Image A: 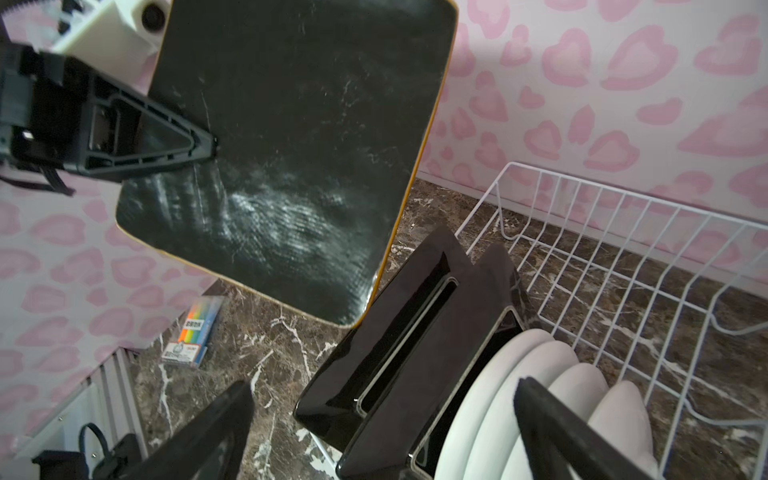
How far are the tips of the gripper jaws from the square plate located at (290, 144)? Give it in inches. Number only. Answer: 6.2
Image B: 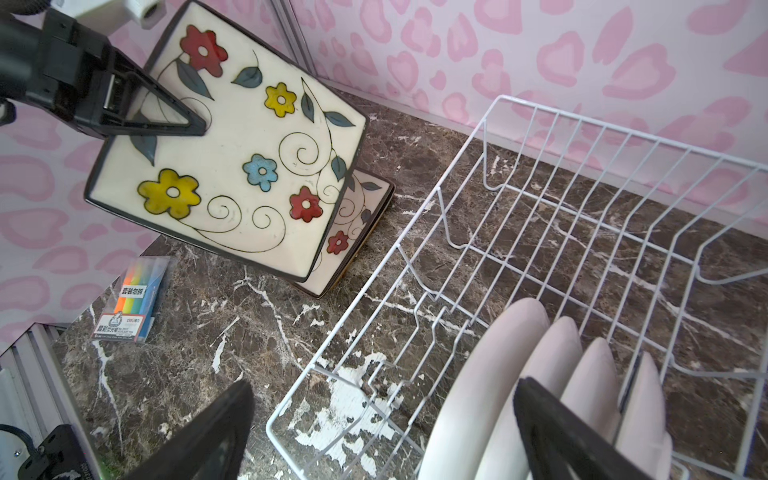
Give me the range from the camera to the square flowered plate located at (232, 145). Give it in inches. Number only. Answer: 11.3
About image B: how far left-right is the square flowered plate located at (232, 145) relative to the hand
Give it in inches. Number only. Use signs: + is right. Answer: -6.1
